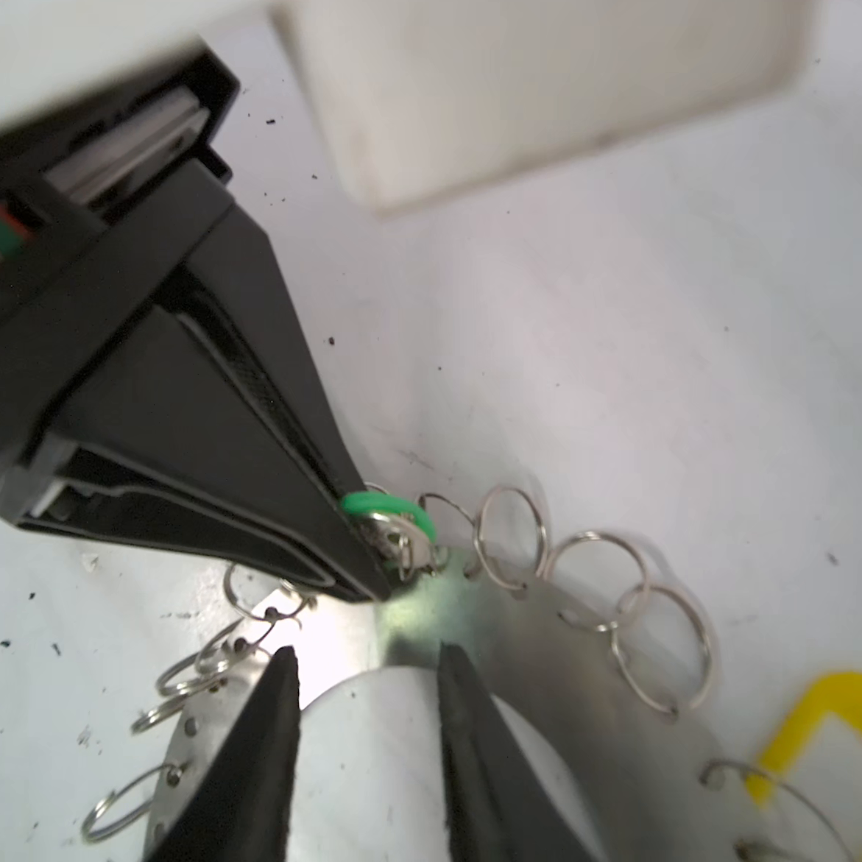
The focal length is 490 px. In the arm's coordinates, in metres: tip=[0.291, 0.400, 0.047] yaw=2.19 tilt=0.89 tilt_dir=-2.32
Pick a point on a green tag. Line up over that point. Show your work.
Green tag: at (387, 506)
Where the gripper would land: (392, 661)
Offset right in the image ≈ 0.008 m
Offset up in the image ≈ 0.029 m
Image right, in the arm's axes = (cos(yaw), sin(yaw)) = (cos(2.19), sin(2.19)) = (-0.580, 0.814)
Image up, in the arm's axes = (-sin(yaw), cos(yaw)) = (-0.814, -0.580)
Move = offset right * image right + offset up * image up = 0.008 * (-0.580, 0.814) + 0.029 * (-0.814, -0.580) = (-0.028, -0.010) m
New position = tip + move = (0.291, 0.400) + (-0.028, -0.010) = (0.263, 0.390) m
Length of the move = sqrt((-0.028)^2 + (-0.010)^2) = 0.030 m
Lined up to begin with (within 0.02 m)? 0.030 >= 0.02, so no
